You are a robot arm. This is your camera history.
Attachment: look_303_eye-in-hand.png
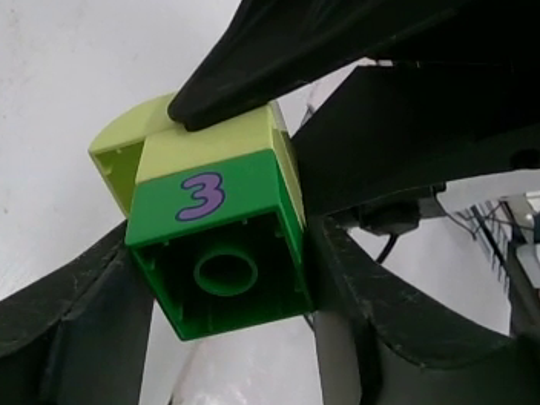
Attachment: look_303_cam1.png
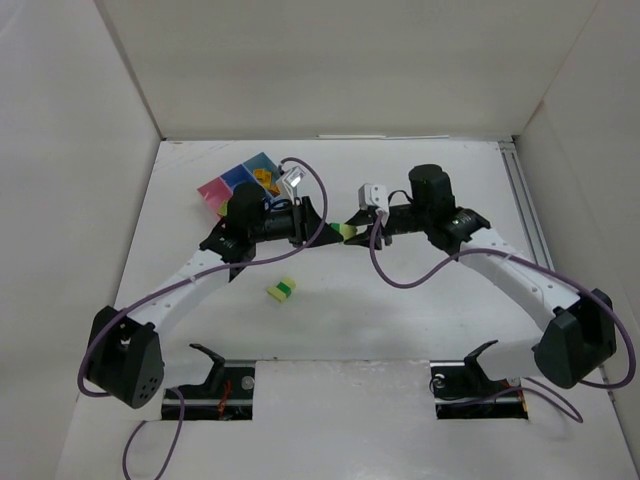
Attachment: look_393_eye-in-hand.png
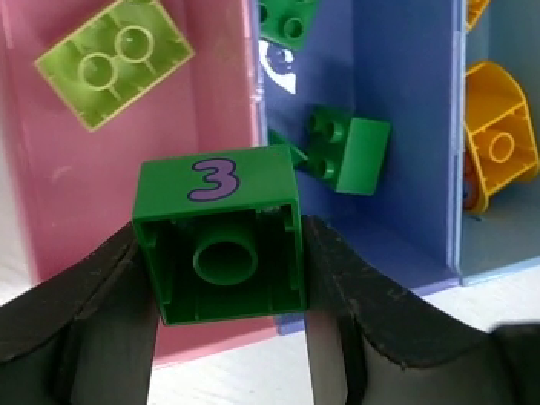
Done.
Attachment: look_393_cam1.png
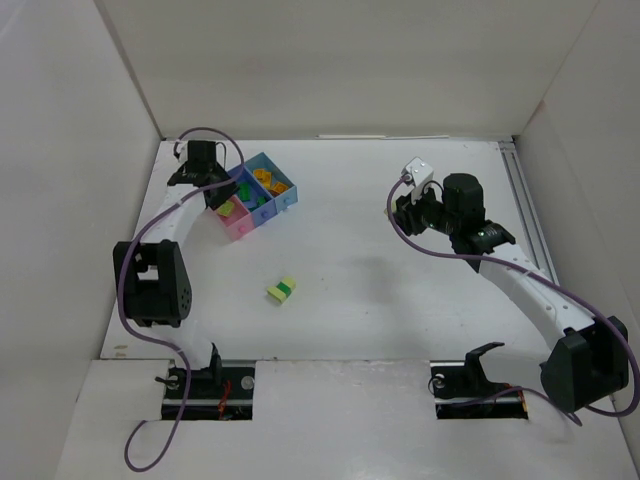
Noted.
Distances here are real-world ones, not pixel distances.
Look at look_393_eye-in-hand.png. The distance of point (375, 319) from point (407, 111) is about 16.6 centimetres.
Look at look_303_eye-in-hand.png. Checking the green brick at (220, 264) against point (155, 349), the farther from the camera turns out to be point (155, 349).
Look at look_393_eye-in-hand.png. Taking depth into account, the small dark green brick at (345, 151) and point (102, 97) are 9.8 centimetres apart.
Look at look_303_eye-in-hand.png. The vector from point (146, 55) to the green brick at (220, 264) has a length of 36.6 centimetres.
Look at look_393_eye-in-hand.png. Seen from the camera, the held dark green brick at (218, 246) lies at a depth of 13.2 centimetres.
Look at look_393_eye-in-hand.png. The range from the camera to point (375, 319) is 8.3 centimetres.
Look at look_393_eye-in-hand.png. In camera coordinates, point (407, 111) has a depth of 23.5 centimetres.
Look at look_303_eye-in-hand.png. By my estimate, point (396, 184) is 16.1 centimetres from the camera.
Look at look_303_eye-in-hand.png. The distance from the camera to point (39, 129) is 37.4 centimetres.
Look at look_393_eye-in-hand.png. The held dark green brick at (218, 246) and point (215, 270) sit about 0.5 centimetres from each other.
